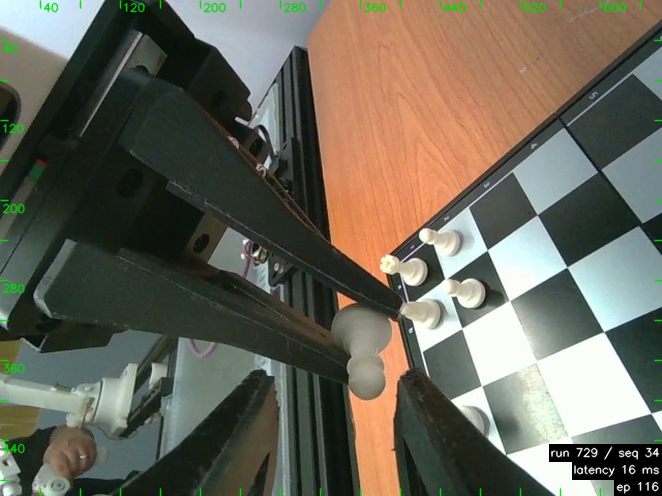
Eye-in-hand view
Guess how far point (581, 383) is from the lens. 16.3 cm
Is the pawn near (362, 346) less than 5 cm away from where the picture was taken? nope
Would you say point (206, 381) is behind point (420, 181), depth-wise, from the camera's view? yep
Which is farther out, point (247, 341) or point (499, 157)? point (499, 157)
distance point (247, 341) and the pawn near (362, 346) 2.8 cm
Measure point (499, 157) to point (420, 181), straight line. 6.7 cm
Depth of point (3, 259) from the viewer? 9.8 cm
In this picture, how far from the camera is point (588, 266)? 17.3 cm
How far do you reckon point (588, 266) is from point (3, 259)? 20.4 cm
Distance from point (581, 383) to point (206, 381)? 54.6 cm
